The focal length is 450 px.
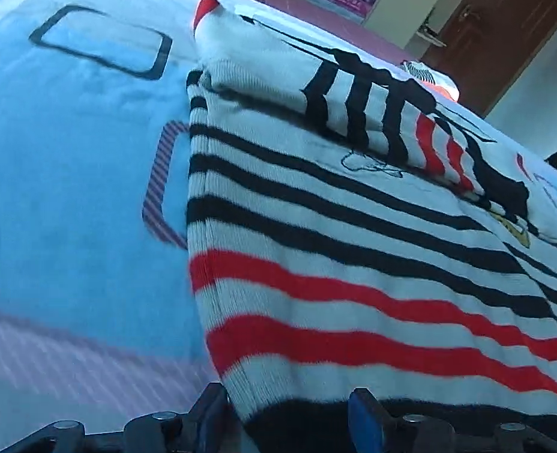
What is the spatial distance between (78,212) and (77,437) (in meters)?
0.123

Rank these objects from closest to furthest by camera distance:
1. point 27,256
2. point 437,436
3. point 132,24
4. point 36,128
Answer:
point 437,436 → point 27,256 → point 36,128 → point 132,24

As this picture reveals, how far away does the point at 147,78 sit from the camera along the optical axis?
0.284 meters

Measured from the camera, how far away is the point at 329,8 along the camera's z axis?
251.9cm

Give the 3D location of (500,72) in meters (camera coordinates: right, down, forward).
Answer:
(1.798, -1.323, 3.269)

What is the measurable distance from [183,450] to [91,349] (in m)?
0.074

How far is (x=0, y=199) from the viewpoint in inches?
6.86

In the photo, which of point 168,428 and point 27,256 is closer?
point 168,428

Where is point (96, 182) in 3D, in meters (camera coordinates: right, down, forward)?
(-0.087, -0.023, 0.205)

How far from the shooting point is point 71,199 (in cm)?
19.2

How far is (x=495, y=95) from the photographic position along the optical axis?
3.415 m

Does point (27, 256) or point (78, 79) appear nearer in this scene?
point (27, 256)

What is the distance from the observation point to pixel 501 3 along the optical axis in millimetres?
2852

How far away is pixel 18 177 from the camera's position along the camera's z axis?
0.187 metres

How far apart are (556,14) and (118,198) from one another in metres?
3.908

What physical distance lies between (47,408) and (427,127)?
390 millimetres

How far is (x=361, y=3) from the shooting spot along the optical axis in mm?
2497
